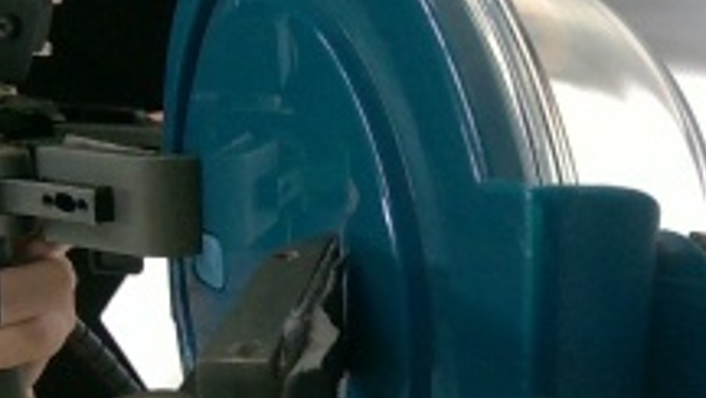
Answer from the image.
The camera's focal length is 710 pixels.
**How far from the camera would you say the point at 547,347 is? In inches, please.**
2.7 inches.

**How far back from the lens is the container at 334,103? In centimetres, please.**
About 10.4 centimetres.

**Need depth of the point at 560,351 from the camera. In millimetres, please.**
Roughly 70 millimetres.

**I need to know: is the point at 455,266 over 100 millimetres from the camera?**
Nope.

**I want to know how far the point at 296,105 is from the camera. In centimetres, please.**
It's about 12.2 centimetres away.

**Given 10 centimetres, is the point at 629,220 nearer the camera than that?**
Yep.

